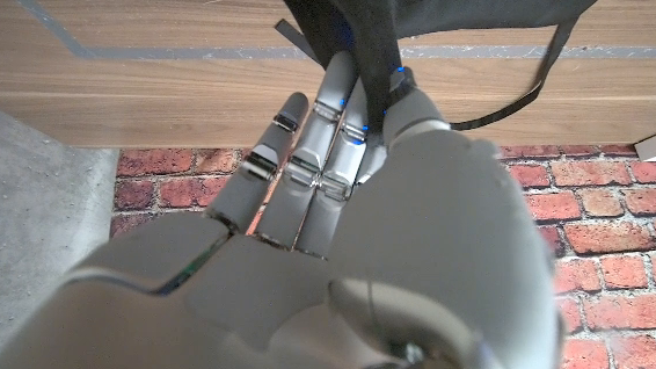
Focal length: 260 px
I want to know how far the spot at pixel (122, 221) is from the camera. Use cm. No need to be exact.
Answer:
55
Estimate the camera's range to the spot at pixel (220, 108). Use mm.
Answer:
447
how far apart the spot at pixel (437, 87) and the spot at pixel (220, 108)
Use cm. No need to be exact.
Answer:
36
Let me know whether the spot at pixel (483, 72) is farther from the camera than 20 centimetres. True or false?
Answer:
True.
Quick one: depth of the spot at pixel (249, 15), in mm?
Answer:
297
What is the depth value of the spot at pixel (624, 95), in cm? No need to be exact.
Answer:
45
